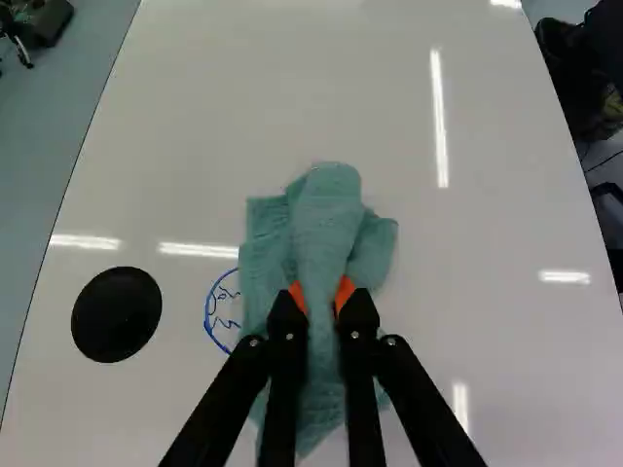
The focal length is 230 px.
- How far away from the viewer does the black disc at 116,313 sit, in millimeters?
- Roughly 217 millimeters
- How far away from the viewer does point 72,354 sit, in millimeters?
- Roughly 208 millimeters
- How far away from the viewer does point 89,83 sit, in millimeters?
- Roughly 1199 millimeters
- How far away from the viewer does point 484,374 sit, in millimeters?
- Roughly 203 millimeters
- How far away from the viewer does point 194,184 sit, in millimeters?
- Roughly 255 millimeters
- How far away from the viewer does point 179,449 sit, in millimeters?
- Roughly 79 millimeters
